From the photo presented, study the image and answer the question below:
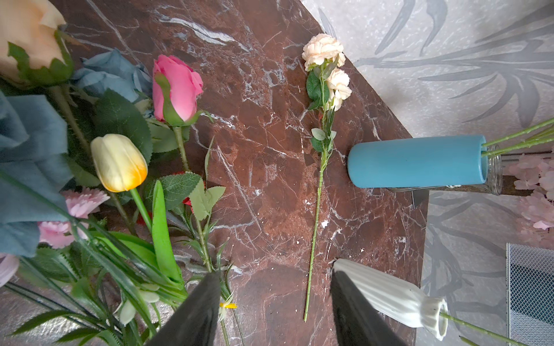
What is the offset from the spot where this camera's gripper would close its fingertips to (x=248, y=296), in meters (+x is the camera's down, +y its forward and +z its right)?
(0.130, 0.204, -0.043)

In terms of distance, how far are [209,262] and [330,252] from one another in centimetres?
27.6

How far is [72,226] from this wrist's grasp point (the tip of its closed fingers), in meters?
0.123

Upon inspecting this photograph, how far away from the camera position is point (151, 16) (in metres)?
0.236

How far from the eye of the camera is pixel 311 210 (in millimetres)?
385

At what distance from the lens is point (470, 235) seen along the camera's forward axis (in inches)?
27.18

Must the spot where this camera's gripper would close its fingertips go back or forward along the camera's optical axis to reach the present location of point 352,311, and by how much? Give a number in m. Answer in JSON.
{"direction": "back", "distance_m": 0.028}

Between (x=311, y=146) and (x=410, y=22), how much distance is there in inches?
12.16

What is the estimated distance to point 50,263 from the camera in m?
0.144

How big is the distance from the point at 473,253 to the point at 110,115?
1.020 meters

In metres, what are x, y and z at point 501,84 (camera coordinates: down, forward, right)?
(-0.193, 0.456, 0.534)

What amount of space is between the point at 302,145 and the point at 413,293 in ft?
0.943

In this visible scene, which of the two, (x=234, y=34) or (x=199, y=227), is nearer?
(x=199, y=227)

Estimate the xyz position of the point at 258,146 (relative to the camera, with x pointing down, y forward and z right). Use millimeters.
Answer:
(-39, 318, -29)

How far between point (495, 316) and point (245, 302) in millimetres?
812

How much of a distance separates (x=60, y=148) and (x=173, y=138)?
93mm

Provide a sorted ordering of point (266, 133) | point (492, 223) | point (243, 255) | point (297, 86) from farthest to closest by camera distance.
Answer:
point (492, 223) → point (297, 86) → point (266, 133) → point (243, 255)

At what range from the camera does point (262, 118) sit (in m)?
0.325

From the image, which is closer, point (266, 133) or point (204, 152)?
point (204, 152)

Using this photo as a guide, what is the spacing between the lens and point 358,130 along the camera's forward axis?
49.0 centimetres

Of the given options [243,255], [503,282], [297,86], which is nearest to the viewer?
[243,255]

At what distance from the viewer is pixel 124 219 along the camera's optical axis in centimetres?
18.0

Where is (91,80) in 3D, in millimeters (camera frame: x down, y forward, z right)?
(-65, 146, -139)

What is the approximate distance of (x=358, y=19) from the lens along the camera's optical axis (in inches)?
16.17

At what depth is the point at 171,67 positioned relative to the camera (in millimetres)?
173

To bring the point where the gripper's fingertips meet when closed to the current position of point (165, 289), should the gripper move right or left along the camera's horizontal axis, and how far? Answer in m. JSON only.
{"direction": "left", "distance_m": 0.099}

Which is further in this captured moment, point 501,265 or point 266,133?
point 501,265
